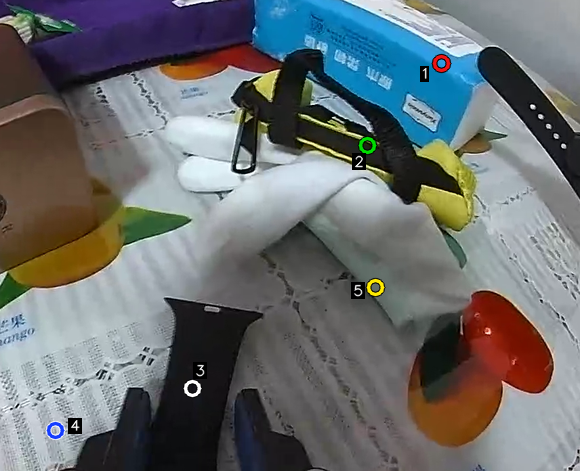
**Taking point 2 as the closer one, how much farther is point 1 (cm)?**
5.2

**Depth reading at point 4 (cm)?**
10.2

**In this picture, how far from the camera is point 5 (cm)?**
15.1

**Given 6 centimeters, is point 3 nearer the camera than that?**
no

